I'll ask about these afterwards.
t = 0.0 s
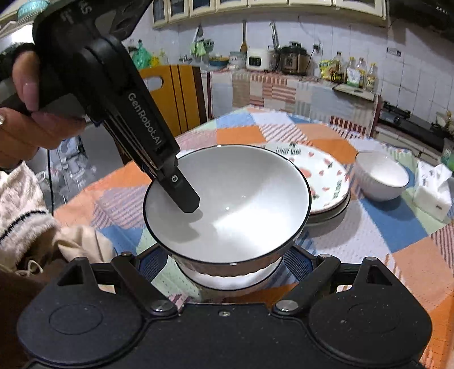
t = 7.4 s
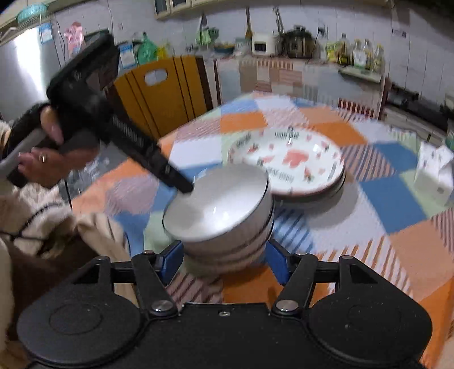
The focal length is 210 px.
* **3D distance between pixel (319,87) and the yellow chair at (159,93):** 104 cm
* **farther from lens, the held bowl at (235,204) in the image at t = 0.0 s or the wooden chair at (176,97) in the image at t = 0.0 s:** the wooden chair
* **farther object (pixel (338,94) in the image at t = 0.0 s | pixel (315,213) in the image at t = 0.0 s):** pixel (338,94) in the image at t = 0.0 s
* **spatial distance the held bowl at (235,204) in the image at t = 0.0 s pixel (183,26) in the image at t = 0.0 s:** 267 cm
